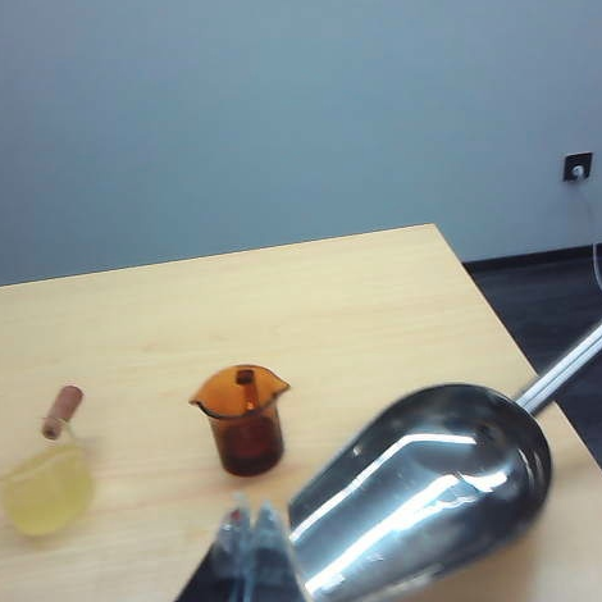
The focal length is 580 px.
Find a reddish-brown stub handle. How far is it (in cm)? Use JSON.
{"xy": [68, 397], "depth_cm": 46.0}
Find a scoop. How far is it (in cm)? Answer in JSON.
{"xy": [445, 479], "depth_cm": 37.8}
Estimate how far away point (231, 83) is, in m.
1.652
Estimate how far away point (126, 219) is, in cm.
182.3
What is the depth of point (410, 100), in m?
1.749
